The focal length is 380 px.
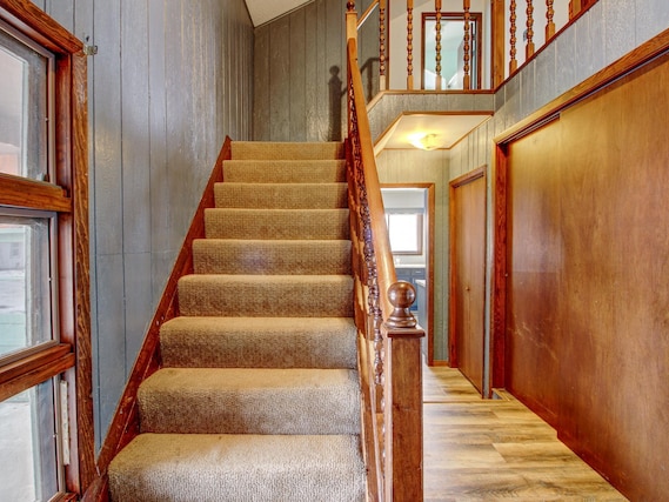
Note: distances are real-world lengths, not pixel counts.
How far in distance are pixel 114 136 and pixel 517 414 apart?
9.38ft

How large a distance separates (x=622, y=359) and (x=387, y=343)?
4.71 feet

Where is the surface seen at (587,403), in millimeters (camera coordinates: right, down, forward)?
(1346, 814, 2024)

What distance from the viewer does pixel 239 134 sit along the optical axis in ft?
11.0

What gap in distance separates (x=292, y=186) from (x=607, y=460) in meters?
2.31

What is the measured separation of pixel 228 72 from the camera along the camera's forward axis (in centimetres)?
296

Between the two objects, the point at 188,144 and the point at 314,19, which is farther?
the point at 314,19

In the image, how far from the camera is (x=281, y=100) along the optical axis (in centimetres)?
407

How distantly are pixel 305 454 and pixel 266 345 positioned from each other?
0.51 m

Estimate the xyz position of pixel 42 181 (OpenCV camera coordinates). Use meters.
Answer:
(-0.81, -0.19, 1.04)

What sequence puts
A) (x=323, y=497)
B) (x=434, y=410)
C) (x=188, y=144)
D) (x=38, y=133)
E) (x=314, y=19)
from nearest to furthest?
1. (x=38, y=133)
2. (x=323, y=497)
3. (x=188, y=144)
4. (x=434, y=410)
5. (x=314, y=19)

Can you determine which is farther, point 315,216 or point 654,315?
point 315,216

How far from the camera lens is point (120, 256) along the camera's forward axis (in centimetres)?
140

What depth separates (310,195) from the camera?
2.55m

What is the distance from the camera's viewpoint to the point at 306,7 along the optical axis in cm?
405

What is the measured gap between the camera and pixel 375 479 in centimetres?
126

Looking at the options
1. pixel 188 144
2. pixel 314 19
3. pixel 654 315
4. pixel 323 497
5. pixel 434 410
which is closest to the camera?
pixel 323 497

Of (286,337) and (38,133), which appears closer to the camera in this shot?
(38,133)

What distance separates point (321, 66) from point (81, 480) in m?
4.07

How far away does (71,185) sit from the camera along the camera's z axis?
1.10 metres

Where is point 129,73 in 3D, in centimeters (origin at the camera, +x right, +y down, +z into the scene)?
(-79, -69, 144)

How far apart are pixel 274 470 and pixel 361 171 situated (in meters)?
1.39

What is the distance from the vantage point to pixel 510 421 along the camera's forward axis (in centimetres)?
251
